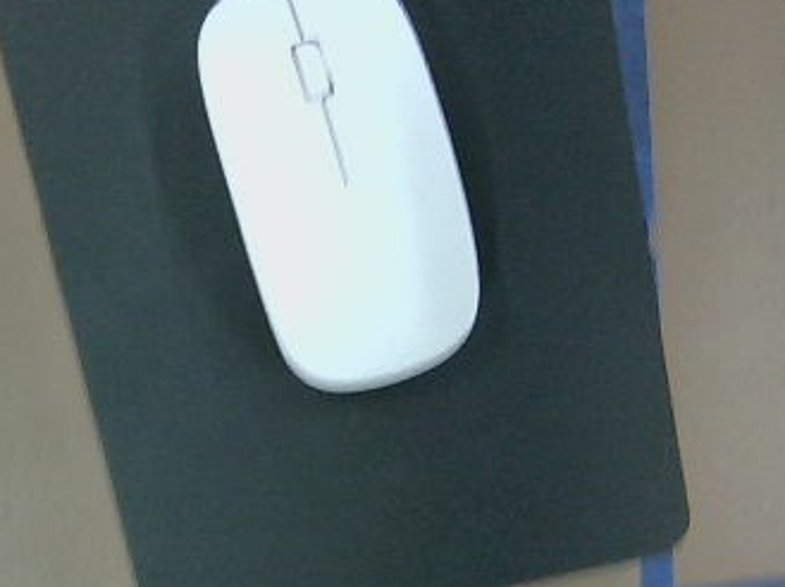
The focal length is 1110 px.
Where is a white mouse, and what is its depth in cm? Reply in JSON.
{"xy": [328, 125], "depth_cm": 28.9}
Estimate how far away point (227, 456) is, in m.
0.322
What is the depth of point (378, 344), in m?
0.301
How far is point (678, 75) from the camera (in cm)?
30.9
